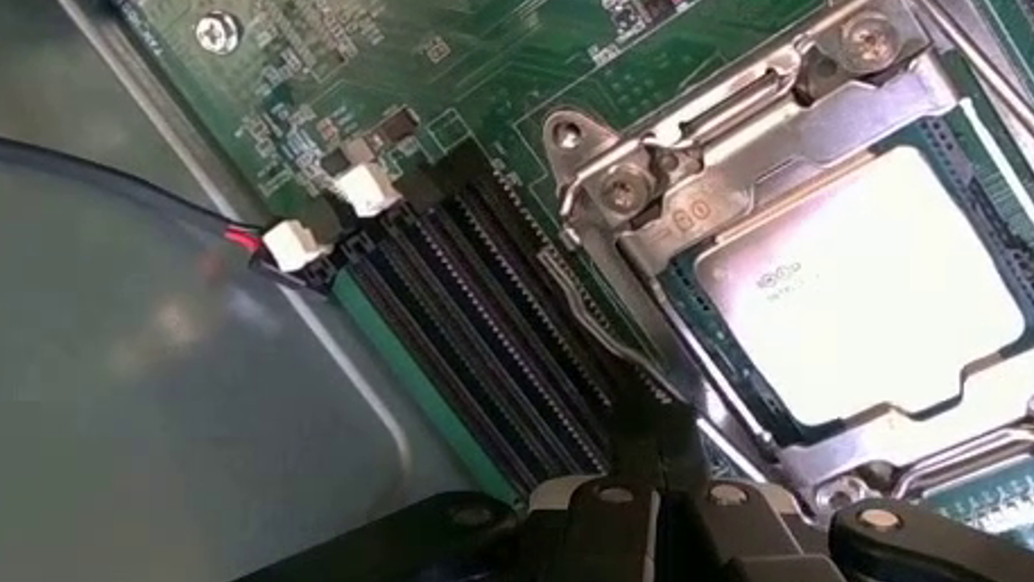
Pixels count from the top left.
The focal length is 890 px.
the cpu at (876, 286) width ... 4.2 cm
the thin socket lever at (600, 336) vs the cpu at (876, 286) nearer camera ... The cpu
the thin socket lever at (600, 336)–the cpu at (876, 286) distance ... 5.2 cm
